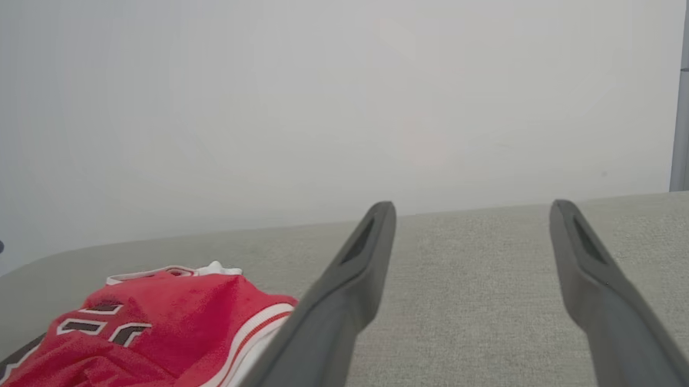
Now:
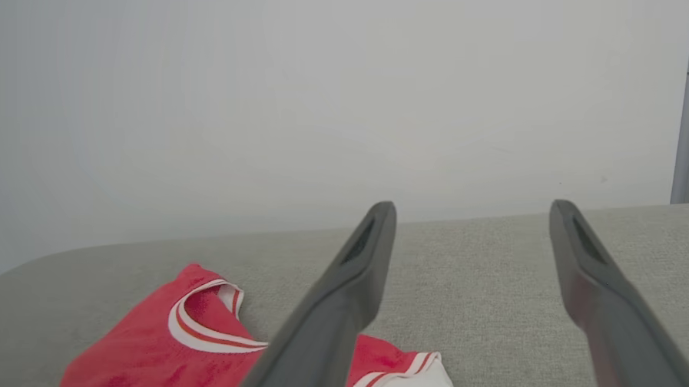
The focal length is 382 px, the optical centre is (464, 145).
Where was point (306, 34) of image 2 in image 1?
[312, 32]
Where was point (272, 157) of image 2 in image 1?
[278, 153]
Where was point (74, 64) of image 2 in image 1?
[86, 63]
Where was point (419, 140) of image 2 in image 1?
[422, 135]
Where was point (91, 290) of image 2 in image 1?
[99, 280]
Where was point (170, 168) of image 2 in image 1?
[176, 166]
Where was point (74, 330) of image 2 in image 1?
hidden
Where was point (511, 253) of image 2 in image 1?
[514, 236]
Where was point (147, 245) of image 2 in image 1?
[154, 239]
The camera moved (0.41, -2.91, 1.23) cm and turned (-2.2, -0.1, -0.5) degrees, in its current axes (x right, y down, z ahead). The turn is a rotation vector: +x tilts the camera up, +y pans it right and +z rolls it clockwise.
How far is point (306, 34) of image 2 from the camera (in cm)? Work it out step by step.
Same point in image 1: (312, 32)
Lens distortion: small
Corrected for the turn = (312, 32) rotated by (2.2, 0.1, 0.5) degrees = (312, 15)
Parallax in y = 15 - 34 = -19 px
Pixels from centre = 15 - 145 = -130 px
Depth = (focal length · move down - pixels from centre · move ahead) / parallax = (382 · (-2.91) - (-130) · 1.23) / (-19) = (-1111.62 - (-159.9)) / (-19) = -951.72 / (-19) = 50.1 cm
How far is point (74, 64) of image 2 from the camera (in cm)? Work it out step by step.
Same point in image 1: (86, 63)
Lens distortion: too large to triangulate
Estimated depth ≈ 53.0 cm
